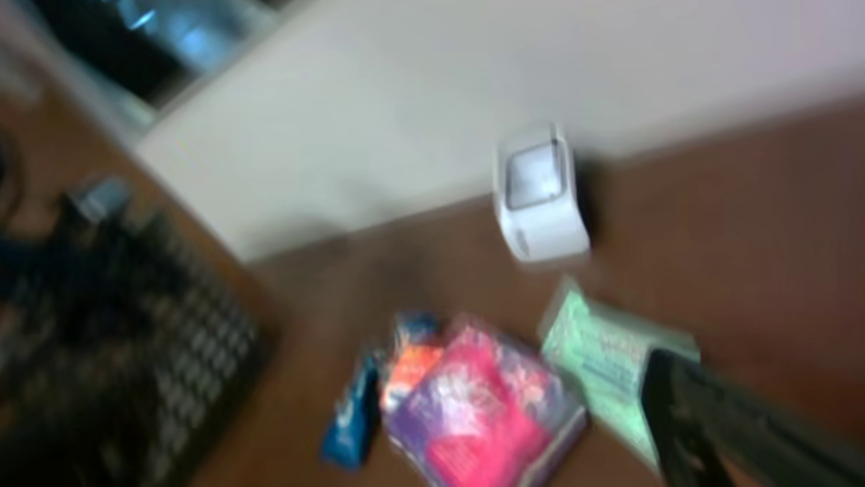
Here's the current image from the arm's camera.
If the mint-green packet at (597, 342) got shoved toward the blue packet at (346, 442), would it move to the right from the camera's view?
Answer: no
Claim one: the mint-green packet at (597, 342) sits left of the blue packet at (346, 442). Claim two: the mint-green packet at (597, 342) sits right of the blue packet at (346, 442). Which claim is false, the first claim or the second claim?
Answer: the first claim
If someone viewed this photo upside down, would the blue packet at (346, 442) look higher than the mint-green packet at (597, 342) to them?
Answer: yes
